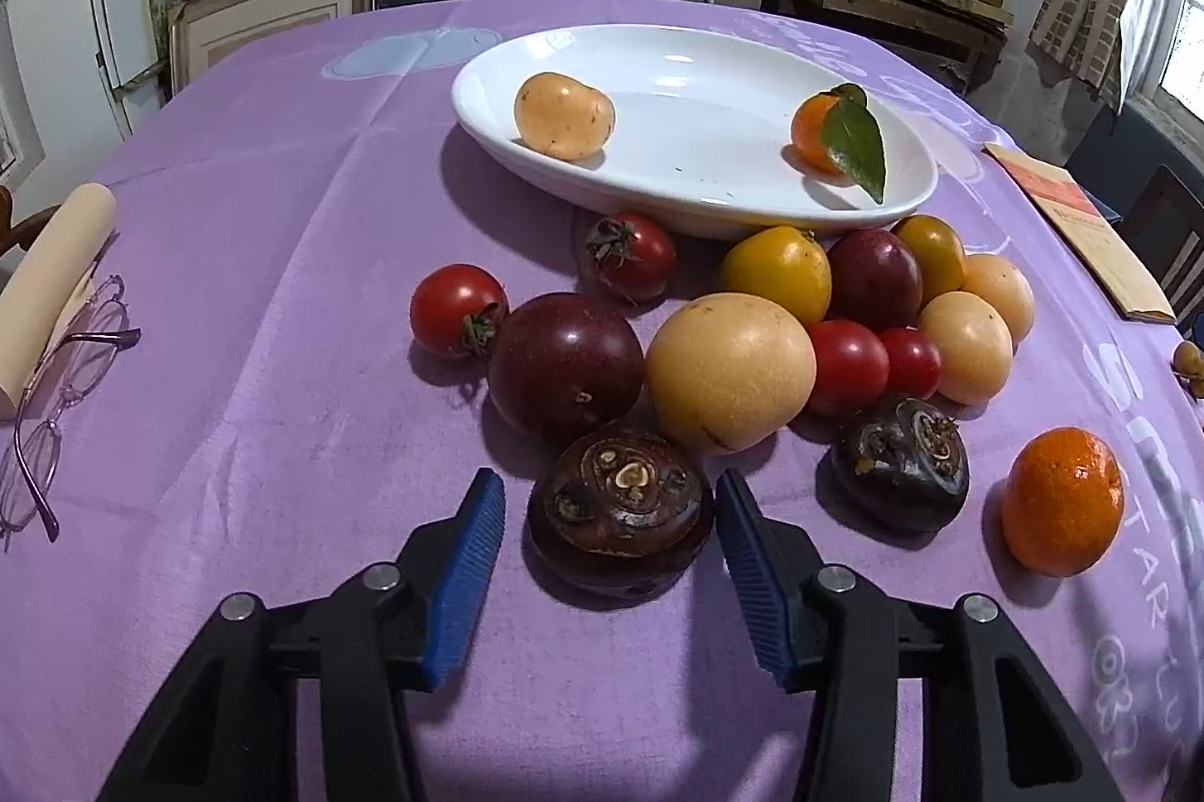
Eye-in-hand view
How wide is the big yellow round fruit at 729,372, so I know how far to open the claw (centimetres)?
4.3 centimetres
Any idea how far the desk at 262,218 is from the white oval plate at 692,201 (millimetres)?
205 millimetres
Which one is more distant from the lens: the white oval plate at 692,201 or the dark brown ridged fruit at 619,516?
the white oval plate
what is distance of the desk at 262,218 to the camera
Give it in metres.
0.203 metres
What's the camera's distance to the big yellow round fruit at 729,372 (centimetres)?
11.5 centimetres
